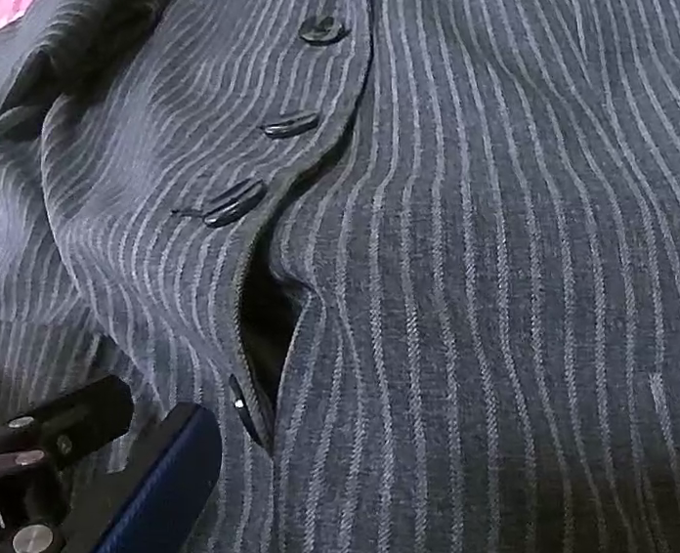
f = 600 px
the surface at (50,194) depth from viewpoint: 248 mm
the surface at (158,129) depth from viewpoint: 244 mm
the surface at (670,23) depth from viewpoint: 205 mm
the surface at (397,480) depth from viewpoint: 127 mm
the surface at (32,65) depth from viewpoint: 270 mm
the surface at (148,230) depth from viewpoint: 182 mm
